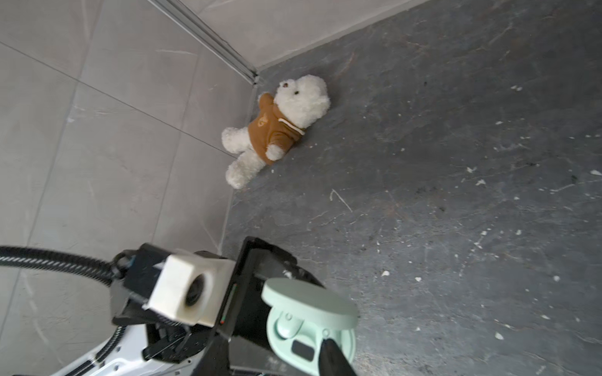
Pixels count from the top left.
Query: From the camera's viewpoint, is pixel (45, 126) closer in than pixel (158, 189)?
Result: Yes
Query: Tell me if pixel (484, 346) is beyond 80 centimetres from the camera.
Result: No
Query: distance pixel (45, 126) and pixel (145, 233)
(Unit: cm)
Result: 31.0 centimetres or so.
